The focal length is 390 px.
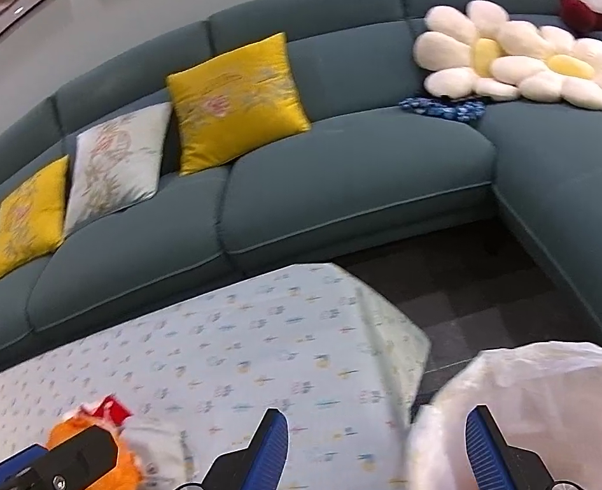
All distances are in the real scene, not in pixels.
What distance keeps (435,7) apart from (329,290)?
1308 mm

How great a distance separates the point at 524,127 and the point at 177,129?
109.0 centimetres

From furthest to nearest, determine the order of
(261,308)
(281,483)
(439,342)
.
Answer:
(439,342) > (261,308) > (281,483)

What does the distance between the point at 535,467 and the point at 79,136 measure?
1.672 metres

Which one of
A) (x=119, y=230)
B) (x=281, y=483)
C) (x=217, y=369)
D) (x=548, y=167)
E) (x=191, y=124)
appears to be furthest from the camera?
(x=191, y=124)

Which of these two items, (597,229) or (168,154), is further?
(168,154)

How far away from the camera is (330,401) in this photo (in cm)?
38.0

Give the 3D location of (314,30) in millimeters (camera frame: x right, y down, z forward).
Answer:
(11, -796, 1317)

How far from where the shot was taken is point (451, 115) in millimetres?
1026

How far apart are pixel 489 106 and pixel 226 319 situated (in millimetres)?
1004

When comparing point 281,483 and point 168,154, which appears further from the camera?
point 168,154

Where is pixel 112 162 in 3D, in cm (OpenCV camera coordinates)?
(-63.0, -29.5, 119.8)

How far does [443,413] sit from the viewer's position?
30.2 centimetres

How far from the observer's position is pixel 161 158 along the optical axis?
1328 millimetres

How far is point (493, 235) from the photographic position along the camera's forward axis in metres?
1.122

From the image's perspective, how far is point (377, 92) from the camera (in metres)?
1.287

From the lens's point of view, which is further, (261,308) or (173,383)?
(261,308)

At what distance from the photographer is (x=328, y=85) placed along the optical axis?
129.6cm

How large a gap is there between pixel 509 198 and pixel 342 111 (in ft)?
2.234

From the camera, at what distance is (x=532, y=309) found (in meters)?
0.907

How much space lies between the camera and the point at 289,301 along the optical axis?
0.529 metres

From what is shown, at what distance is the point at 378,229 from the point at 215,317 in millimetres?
527

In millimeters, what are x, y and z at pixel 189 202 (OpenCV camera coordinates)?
(-310, -123, 1069)
